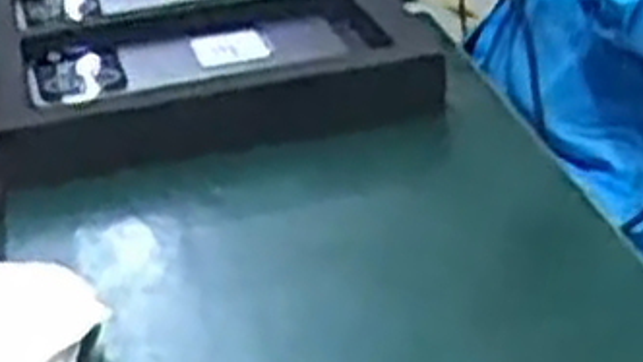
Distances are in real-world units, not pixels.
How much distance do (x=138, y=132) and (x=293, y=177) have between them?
80mm

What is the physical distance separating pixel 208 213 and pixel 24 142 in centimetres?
9.3

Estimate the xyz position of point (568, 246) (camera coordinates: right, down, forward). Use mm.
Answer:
(96, 26, 564)

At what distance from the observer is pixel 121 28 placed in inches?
30.79

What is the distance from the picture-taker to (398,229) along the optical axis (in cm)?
59.2

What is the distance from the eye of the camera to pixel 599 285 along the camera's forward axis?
0.544 meters

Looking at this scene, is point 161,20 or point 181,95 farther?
point 161,20

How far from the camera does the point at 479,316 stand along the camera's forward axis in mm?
531

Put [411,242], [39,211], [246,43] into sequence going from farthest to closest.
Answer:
[246,43] > [39,211] > [411,242]

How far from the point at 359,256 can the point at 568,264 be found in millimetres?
83

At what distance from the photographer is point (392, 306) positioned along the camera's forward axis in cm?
54.3

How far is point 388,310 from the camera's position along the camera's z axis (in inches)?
21.31

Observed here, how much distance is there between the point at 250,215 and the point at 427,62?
4.58 inches

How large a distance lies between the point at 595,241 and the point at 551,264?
0.027 metres

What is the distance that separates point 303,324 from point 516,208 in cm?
10.7

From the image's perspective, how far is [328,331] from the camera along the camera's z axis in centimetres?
53.6

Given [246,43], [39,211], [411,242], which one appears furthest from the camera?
[246,43]

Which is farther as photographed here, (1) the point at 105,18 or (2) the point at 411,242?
(1) the point at 105,18

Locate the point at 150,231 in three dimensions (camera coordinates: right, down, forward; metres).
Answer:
(-0.073, 0.022, 0.624)

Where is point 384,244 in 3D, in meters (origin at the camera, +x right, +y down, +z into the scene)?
(0.025, 0.026, 0.583)

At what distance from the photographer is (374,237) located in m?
0.591

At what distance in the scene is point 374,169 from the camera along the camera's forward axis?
63.7 cm

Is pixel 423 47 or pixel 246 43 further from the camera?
pixel 246 43
